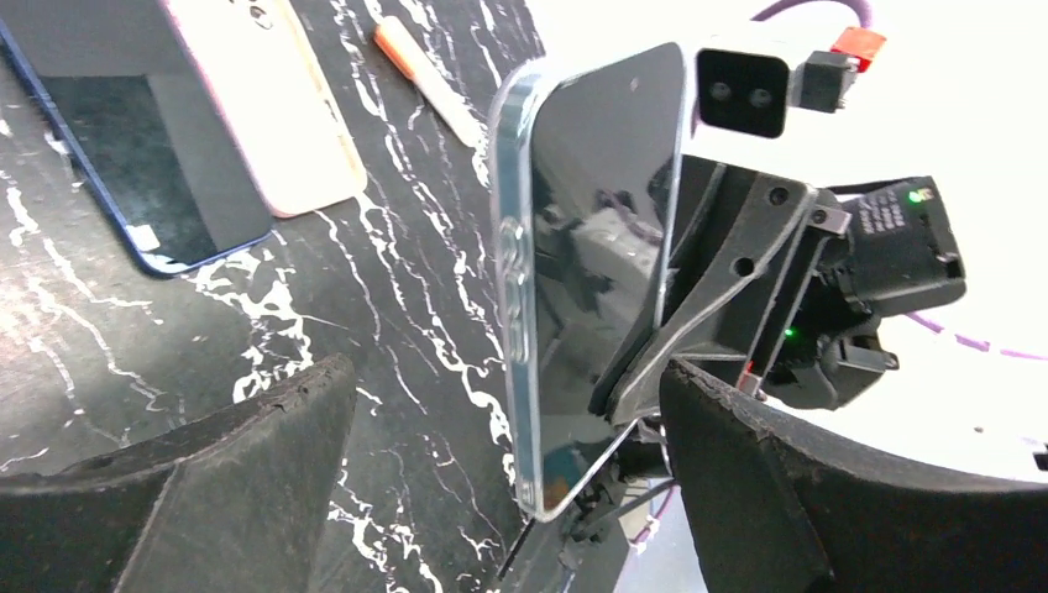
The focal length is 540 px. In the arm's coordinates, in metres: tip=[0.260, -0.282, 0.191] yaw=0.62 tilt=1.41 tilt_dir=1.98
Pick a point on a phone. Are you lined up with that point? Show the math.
Phone: at (583, 120)
Going straight down, the gripper lands at: (505, 365)
Error right in the picture ≈ -0.030 m, after correcting for the viewing angle (in raw pixels, the point is right of the landing spot)
Error up in the picture ≈ 0.042 m
Picture right, in the arm's axes = (cos(yaw), sin(yaw)) = (cos(0.62), sin(0.62)) = (0.814, 0.581)
Picture up, in the arm's axes = (-sin(yaw), cos(yaw)) = (-0.581, 0.814)
Move = error right × picture right + error up × picture up = -0.030 × (0.814, 0.581) + 0.042 × (-0.581, 0.814) = (-0.049, 0.017) m
Target = tip + move = (0.260, -0.282) + (-0.049, 0.017) = (0.211, -0.265) m
Distance to move = √((-0.049)² + 0.017²) = 0.052 m
Lined up (within 0.02 m)? 0.052 ≥ 0.02, so no
